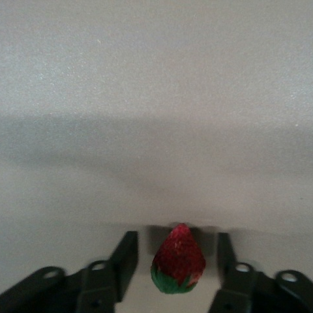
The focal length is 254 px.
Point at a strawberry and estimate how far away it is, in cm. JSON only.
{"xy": [179, 260], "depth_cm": 14.2}
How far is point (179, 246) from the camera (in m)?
0.146
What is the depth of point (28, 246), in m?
0.172
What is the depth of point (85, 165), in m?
0.159
